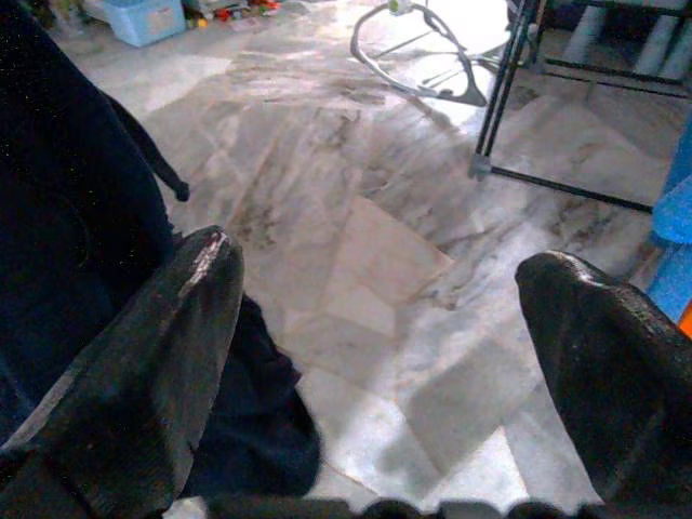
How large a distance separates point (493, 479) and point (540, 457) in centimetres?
9.0

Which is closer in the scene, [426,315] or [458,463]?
[458,463]

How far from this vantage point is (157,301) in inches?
2.69

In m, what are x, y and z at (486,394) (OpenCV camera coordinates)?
(0.256, 0.257, 0.802)

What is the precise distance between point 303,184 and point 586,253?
73.4 cm

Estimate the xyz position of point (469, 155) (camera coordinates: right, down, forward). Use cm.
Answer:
(36.4, -29.2, 129.0)

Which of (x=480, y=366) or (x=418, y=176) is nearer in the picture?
(x=480, y=366)

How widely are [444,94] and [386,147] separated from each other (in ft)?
1.083

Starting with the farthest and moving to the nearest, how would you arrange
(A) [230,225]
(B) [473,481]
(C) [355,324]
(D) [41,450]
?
1. (A) [230,225]
2. (C) [355,324]
3. (B) [473,481]
4. (D) [41,450]

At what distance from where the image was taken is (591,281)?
0.077 meters

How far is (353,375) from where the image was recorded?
0.831 meters

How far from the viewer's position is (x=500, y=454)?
2.400ft

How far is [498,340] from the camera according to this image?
87.5 centimetres

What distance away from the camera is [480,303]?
3.064 ft

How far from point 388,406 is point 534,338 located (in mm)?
741

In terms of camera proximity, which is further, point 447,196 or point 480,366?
point 447,196

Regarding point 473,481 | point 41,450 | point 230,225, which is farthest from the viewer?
point 230,225

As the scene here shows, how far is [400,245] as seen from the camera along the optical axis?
3.441 ft

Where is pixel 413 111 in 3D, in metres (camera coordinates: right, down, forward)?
(0.223, -0.474, 1.457)

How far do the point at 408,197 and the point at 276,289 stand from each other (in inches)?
17.35

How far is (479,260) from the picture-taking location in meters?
1.015

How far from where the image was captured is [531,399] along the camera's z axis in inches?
31.24

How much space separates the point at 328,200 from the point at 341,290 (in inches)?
11.92
